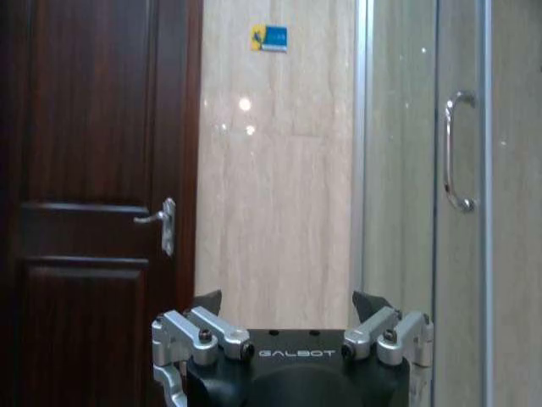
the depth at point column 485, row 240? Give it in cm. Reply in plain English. The camera sees point column 485, row 240 at a depth of 47.3 cm.
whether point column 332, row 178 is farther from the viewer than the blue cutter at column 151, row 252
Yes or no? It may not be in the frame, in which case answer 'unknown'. unknown
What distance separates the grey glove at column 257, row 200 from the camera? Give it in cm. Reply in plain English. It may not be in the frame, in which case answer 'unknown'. unknown
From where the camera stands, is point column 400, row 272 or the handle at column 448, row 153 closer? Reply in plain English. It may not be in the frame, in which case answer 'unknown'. For point column 400, row 272 versus the handle at column 448, row 153, closer to the camera is the handle at column 448, row 153.
